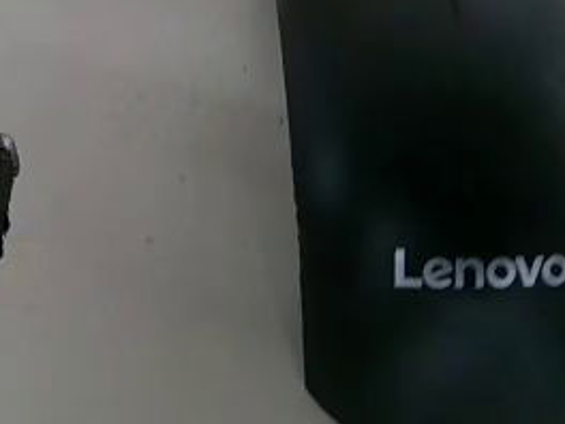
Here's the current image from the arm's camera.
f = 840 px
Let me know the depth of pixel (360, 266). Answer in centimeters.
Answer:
12.7cm
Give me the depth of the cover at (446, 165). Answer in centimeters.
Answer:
12.8cm
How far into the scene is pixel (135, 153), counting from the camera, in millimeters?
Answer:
151mm
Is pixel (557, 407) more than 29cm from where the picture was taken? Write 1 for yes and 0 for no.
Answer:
0
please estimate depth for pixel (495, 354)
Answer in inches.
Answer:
4.9in
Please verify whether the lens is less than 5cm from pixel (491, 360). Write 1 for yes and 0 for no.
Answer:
0
